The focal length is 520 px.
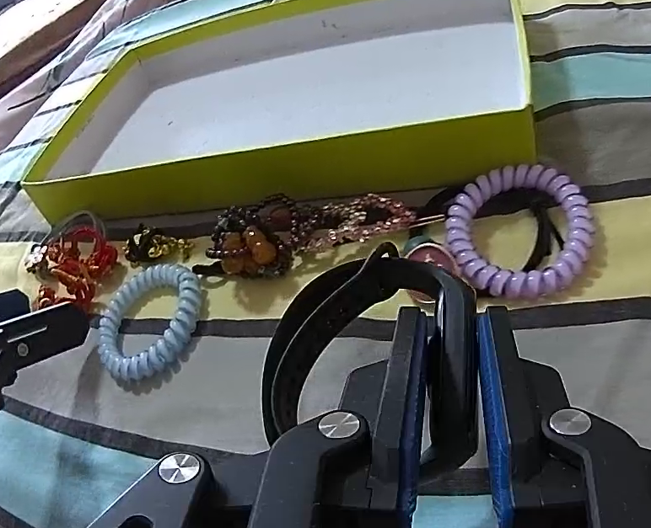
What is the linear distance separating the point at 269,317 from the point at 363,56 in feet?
0.565

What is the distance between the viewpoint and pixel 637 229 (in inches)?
6.11

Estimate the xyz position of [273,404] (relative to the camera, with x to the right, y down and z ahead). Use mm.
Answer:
(-15, 37, 132)

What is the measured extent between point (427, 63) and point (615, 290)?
0.166 meters

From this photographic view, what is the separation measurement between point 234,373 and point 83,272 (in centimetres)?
10.9

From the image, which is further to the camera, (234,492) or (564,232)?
(564,232)

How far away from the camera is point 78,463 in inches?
7.03

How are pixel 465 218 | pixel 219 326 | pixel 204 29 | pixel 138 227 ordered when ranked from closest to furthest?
pixel 465 218, pixel 219 326, pixel 138 227, pixel 204 29

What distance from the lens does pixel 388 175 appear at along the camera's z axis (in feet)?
0.651

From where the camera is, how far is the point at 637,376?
127 mm

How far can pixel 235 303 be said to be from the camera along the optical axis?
0.202 meters

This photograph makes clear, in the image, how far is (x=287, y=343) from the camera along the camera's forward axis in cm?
14.0

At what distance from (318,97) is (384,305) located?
14.3 centimetres

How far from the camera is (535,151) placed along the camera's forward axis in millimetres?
176

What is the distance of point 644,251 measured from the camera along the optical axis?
149mm

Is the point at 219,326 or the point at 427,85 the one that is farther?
the point at 427,85

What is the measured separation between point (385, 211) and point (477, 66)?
4.18 inches

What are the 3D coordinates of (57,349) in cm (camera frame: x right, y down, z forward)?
(-11.4, 3.8, 19.5)

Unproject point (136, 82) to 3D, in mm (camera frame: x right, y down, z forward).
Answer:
(-150, -130, 360)

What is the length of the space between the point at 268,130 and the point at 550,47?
0.509ft

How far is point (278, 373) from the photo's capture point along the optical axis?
136 mm

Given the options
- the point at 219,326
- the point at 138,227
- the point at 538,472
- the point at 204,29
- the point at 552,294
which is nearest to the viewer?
the point at 538,472

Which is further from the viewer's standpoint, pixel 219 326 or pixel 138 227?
pixel 138 227
